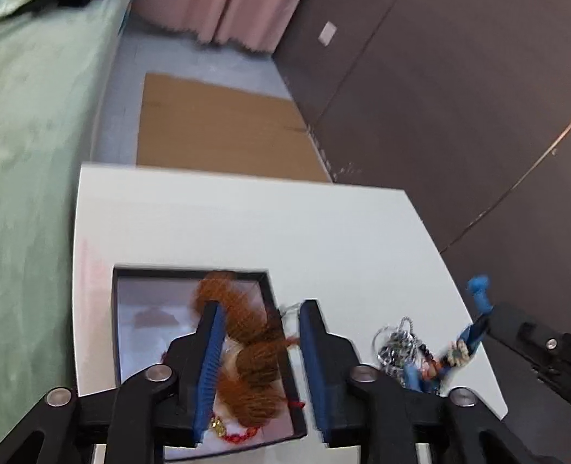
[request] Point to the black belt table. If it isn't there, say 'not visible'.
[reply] not visible
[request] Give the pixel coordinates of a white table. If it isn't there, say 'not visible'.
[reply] (256, 219)
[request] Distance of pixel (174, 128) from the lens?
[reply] About 1035mm
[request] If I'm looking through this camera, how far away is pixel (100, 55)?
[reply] About 426mm
